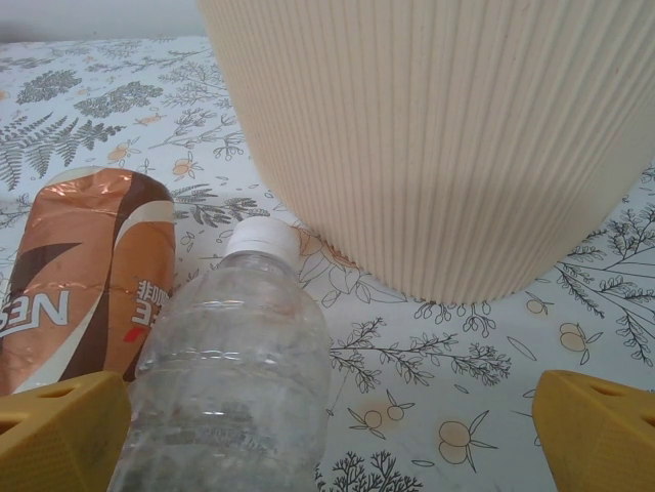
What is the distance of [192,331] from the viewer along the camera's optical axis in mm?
123

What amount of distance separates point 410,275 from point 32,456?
140 mm

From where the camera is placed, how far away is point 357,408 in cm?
15.8

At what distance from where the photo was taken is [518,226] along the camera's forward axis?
0.14m

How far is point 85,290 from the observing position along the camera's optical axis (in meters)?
0.14

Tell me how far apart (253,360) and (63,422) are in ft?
0.17

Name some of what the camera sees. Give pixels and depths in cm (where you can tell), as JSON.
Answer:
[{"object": "brown-labelled bottle", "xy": [87, 267], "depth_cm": 14.4}, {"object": "clear white-capped bottle", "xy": [236, 359]}]

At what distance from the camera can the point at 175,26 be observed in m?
0.47

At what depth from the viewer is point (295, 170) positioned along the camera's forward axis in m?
0.19

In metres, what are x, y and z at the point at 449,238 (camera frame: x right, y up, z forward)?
(0.045, 0.003, 0.150)

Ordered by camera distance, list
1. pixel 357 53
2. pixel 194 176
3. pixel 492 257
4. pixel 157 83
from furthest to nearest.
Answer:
1. pixel 157 83
2. pixel 194 176
3. pixel 492 257
4. pixel 357 53

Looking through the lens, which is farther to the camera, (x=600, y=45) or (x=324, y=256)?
(x=324, y=256)

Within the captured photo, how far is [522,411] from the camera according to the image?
0.499ft

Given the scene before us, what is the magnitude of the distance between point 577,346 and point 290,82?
0.16 metres

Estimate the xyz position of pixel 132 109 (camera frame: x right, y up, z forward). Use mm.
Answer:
(-162, 112, 331)

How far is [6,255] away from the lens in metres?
0.23

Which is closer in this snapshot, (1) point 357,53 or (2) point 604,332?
(1) point 357,53
